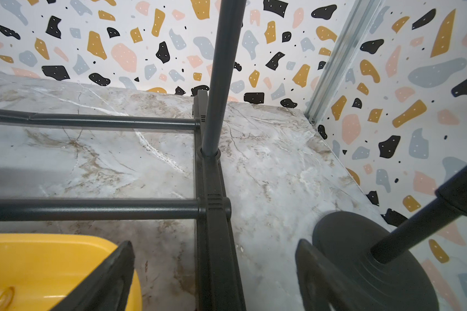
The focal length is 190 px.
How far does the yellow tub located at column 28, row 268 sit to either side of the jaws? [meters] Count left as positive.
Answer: 0.138
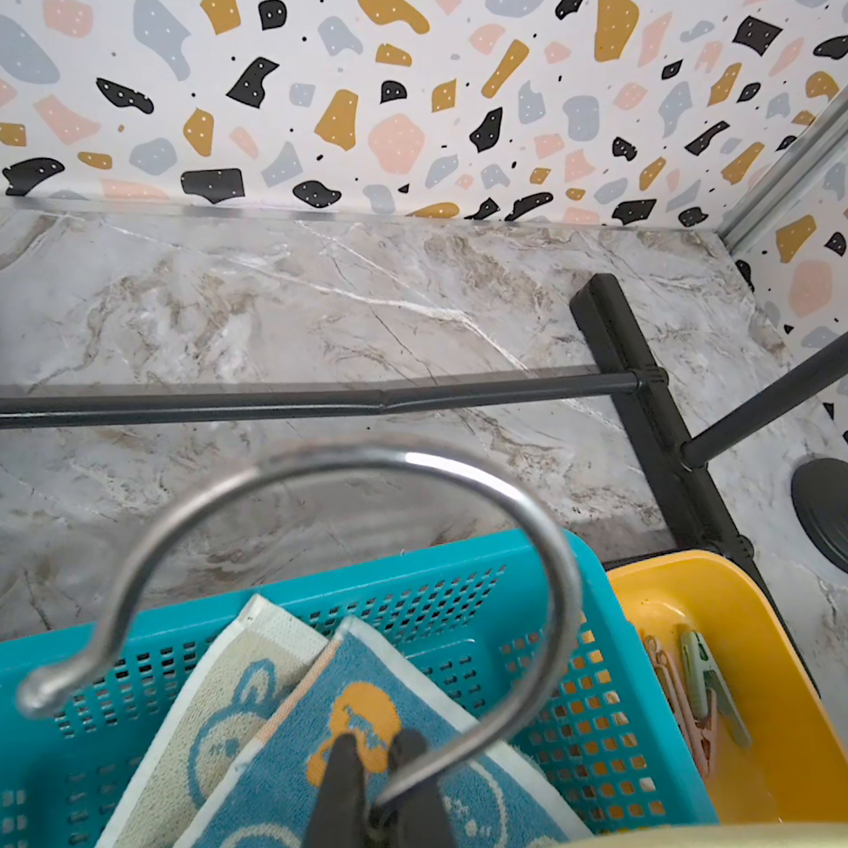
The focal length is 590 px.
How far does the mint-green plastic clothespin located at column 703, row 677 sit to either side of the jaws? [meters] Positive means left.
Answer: -0.250
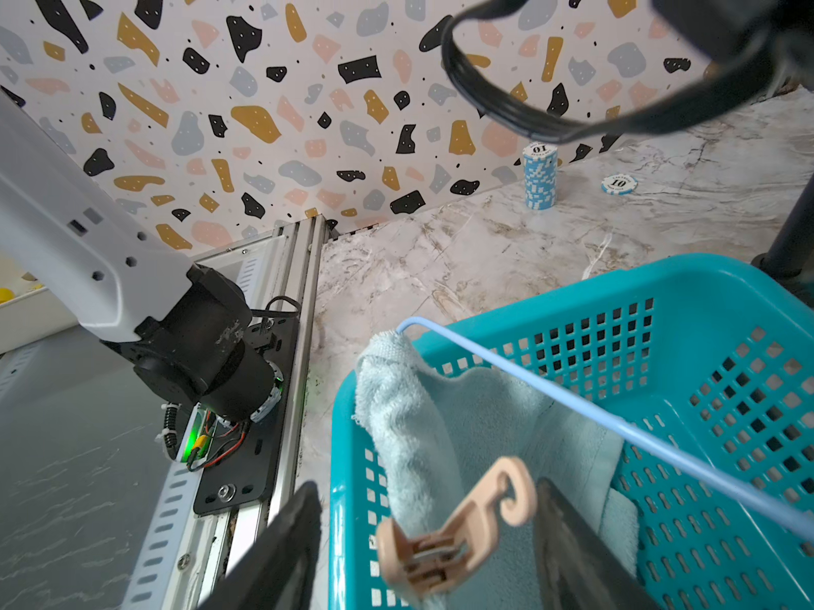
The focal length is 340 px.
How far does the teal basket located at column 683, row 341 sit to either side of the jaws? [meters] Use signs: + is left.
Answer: -0.174
